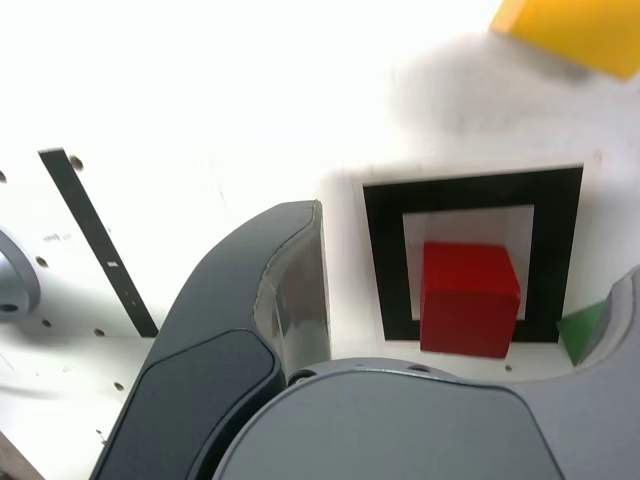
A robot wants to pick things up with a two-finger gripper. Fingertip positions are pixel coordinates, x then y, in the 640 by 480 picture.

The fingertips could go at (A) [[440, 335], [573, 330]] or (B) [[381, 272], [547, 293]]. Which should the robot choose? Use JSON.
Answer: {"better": "B", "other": "slips"}

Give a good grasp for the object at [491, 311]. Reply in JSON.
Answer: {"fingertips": [[400, 283], [527, 289]]}

